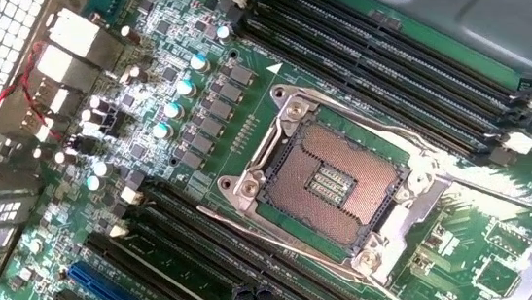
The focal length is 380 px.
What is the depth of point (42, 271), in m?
0.23
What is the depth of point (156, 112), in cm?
21.4
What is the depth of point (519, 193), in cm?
18.1
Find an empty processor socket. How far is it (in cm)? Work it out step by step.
Position in the image: (335, 182)
Endpoints: (278, 153), (383, 213)
Span in the image = sqrt((383 - 278)^2 + (213 - 153)^2) = 121 px
Physical span: about 6.0 cm
Distance from the camera = focal length * physical span / span in the image = 380 * 6.0 / 121 = 18.8 cm
